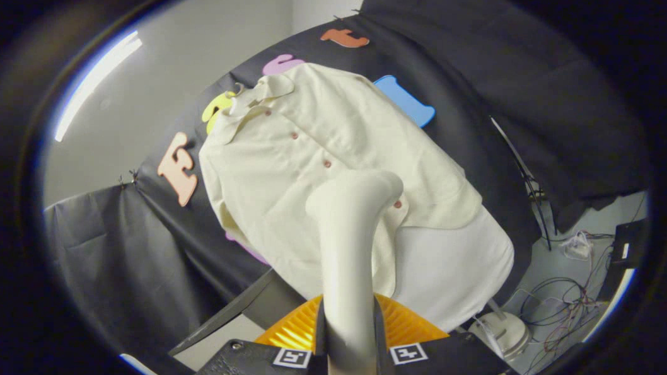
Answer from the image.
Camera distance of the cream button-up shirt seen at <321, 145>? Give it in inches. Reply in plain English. Seen from the camera, the cream button-up shirt seen at <321, 145> lies at a depth of 15.1 inches.
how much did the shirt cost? can't tell from the photo
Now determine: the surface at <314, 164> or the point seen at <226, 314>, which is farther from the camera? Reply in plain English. Between the surface at <314, 164> and the point seen at <226, 314>, the greater distance from the camera belongs to the surface at <314, 164>.
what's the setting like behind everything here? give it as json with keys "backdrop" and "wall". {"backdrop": "black fabric hung up with colorful letter shapes on it", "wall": "plain pale grey or white"}
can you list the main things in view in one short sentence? there's a cream button-up shirt, a white steamer-like tool held in the gripper, colorful letter shapes, black fabric and some cables on the floor.
